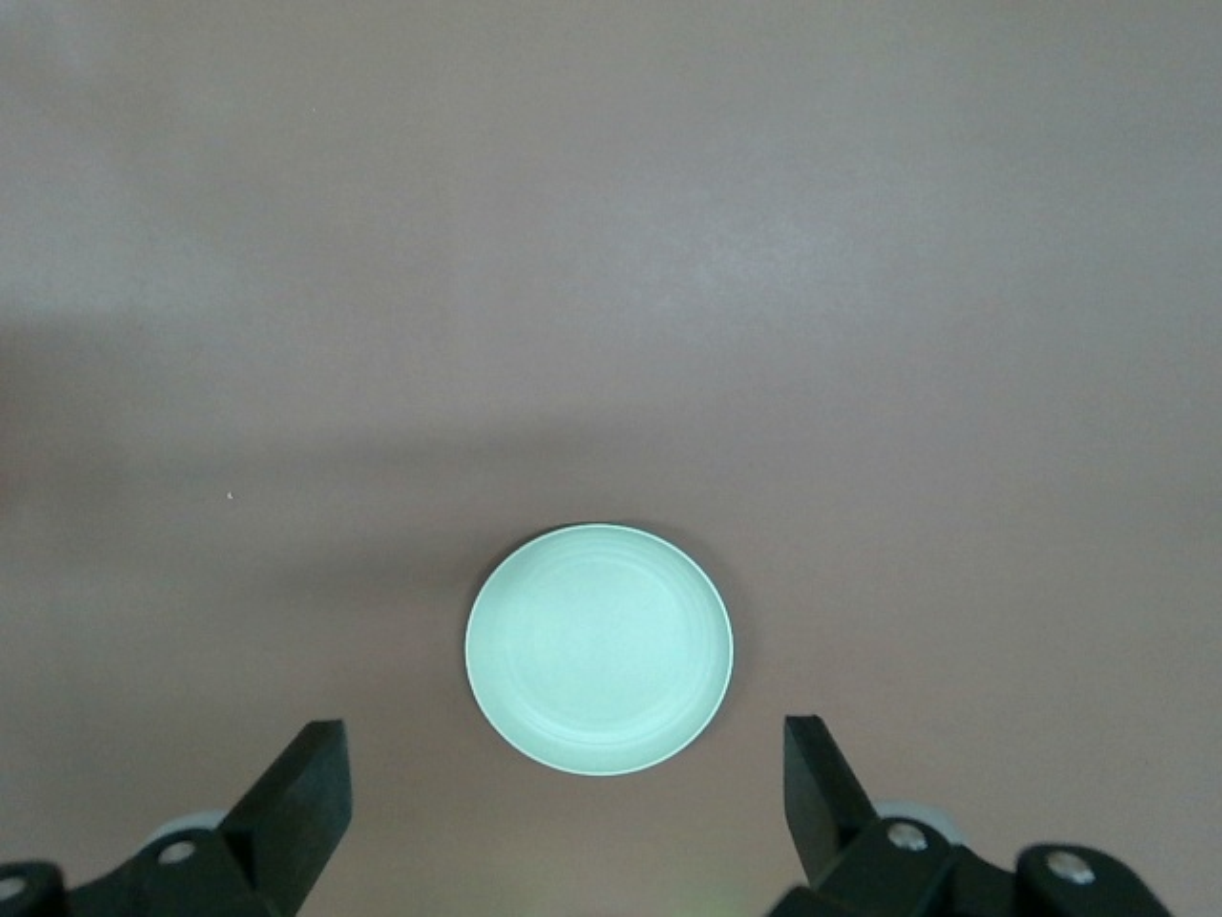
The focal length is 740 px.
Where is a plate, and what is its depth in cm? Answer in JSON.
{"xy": [600, 640], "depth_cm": 63.4}
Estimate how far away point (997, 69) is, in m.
0.553
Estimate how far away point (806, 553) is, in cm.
62.4
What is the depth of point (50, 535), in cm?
62.8
